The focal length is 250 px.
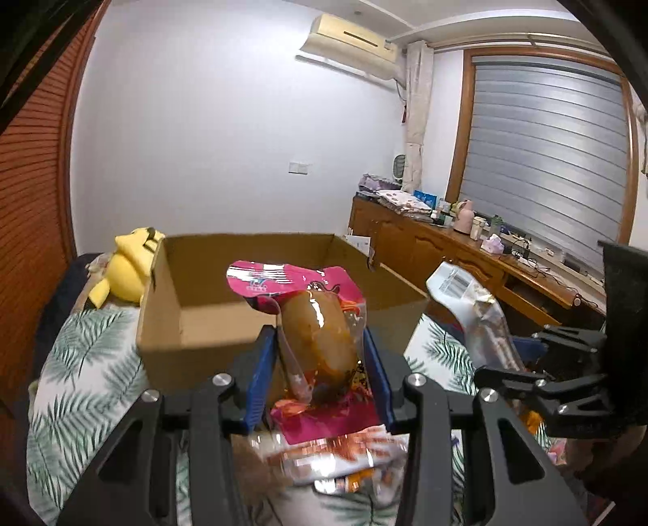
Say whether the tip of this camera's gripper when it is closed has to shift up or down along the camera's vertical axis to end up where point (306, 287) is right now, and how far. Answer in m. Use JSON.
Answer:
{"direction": "up", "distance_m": 0.025}

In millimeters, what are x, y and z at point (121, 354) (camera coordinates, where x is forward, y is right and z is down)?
(248, -281, 122)

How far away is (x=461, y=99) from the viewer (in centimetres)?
146.6

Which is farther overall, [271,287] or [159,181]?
[159,181]

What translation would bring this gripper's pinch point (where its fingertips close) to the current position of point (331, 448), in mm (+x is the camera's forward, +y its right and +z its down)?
(61, 10, 137)

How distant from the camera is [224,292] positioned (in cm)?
41.1

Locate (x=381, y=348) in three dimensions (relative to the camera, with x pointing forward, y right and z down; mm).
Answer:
(98, 25, 33)

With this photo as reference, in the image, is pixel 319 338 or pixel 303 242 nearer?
pixel 319 338

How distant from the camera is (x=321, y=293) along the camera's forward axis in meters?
0.12

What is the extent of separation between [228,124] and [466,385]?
2.04 m

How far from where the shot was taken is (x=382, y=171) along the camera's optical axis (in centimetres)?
234.4

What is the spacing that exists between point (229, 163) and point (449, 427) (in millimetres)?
2034

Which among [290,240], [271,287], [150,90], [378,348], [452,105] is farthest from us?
[452,105]

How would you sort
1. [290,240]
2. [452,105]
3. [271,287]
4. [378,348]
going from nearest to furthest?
[378,348] → [271,287] → [290,240] → [452,105]

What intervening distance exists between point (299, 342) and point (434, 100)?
8.126 ft

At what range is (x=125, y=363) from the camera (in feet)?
0.78

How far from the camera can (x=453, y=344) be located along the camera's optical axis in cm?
40.9

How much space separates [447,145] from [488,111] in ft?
1.64

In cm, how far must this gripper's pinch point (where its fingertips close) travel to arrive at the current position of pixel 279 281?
3.5

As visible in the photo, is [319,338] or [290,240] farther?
[290,240]

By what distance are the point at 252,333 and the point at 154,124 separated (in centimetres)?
188.9

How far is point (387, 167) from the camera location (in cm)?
234.9

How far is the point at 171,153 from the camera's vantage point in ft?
4.86

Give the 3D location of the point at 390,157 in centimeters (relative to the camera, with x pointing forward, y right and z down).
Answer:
(230.8, 71.2, -113.8)

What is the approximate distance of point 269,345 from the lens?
103mm

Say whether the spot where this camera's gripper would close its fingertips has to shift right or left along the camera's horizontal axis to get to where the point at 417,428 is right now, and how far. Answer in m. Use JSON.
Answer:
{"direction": "right", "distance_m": 0.029}

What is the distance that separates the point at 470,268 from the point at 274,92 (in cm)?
191.0
